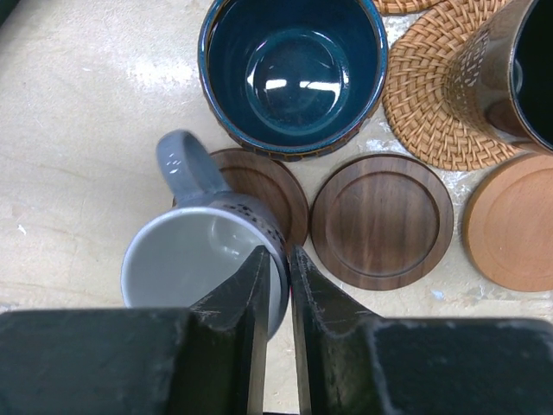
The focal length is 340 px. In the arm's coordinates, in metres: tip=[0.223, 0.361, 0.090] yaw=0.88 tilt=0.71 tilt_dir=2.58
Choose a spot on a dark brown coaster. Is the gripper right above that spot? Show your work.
Dark brown coaster: pixel (272, 194)
Spot straight below the gripper: (280, 253)
Error right in the image ≈ -0.013 m
Error up in the image ≈ 0.018 m
Image right, in the arm's axes = (cos(yaw), sin(yaw)) = (cos(0.88), sin(0.88)) = (0.637, 0.771)
Image up, in the arm's axes = (-sin(yaw), cos(yaw)) = (-0.771, 0.637)
Move = error right × image right + error up × image up = -0.013 × (0.637, 0.771) + 0.018 × (-0.771, 0.637) = (-0.022, 0.001) m
New position = tip + move = (0.223, 0.361) + (-0.022, 0.001) = (0.201, 0.362) m
Distance to move = √((-0.022)² + 0.001²) = 0.022 m
Lined up (within 0.02 m)? 0.022 ≥ 0.02, so no
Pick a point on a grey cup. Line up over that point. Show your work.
Grey cup: pixel (194, 269)
Spot straight below the gripper: (280, 253)
Error right in the image ≈ -0.048 m
Error up in the image ≈ -0.017 m
Image right, in the arm's axes = (cos(yaw), sin(yaw)) = (cos(0.88), sin(0.88)) = (0.637, 0.771)
Image up, in the arm's axes = (-sin(yaw), cos(yaw)) = (-0.771, 0.637)
Move = error right × image right + error up × image up = -0.048 × (0.637, 0.771) + (-0.017) × (-0.771, 0.637) = (-0.017, -0.048) m
New position = tip + move = (0.223, 0.361) + (-0.017, -0.048) = (0.206, 0.313) m
Distance to move = √((-0.017)² + (-0.048)²) = 0.051 m
Already lined up (within 0.02 m)? 0.051 ≥ 0.02, so no
